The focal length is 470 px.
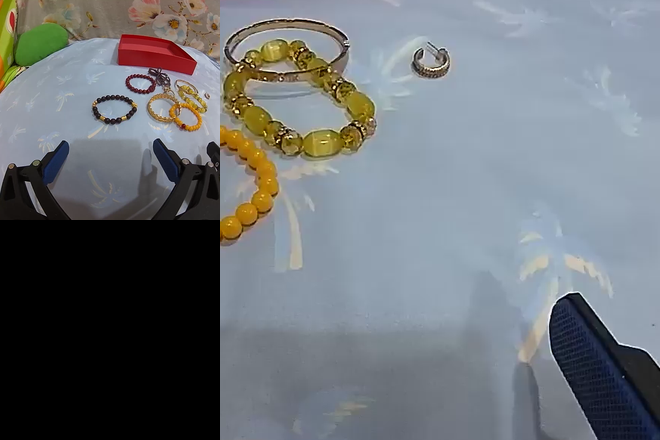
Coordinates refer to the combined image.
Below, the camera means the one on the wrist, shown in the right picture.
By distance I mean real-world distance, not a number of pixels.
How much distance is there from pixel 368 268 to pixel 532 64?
0.454ft

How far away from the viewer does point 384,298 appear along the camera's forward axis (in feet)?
0.463

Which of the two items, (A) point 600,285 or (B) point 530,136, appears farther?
(B) point 530,136

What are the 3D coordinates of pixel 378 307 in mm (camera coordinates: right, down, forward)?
(-18, 27, 139)

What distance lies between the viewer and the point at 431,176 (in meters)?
0.172

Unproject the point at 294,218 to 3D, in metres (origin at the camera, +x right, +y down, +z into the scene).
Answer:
(-0.049, 0.000, 0.154)

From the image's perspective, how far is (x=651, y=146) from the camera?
19.7cm

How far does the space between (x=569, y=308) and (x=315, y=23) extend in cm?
18.8

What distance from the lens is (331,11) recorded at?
0.778 ft

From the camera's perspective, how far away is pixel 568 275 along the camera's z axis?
6.04 inches

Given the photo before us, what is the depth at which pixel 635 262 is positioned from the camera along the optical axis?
159 millimetres

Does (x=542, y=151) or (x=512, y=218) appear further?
(x=542, y=151)

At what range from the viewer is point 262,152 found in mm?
164

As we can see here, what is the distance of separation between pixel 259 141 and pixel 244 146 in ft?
0.033

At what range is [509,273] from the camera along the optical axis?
15.1 centimetres

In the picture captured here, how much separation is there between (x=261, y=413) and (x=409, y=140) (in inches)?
4.51

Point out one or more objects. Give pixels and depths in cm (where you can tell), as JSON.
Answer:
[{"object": "thin gold bangle", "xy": [284, 25]}, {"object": "yellow-green bead bracelet", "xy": [246, 112]}, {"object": "orange bead bracelet", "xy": [269, 187]}, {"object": "small ring", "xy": [429, 64]}, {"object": "light blue palm-print cloth", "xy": [624, 119], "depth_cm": 20.5}]
